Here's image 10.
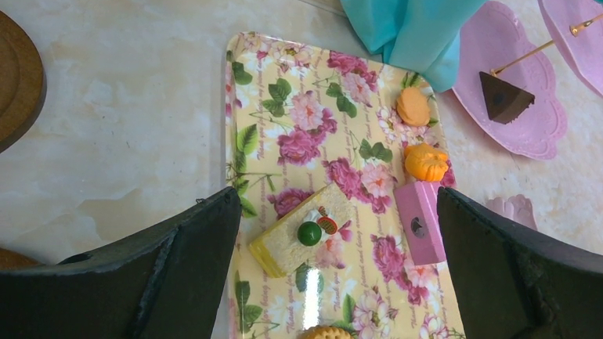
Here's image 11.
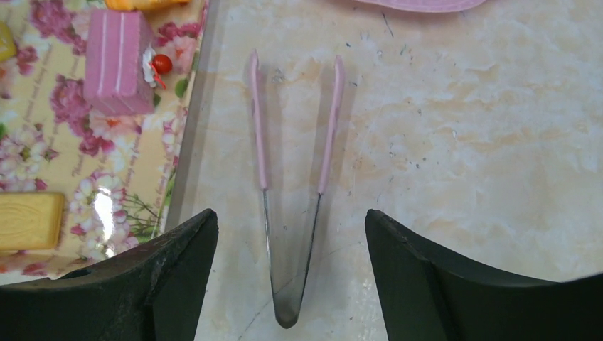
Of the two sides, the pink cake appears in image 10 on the right.
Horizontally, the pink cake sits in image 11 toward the left.
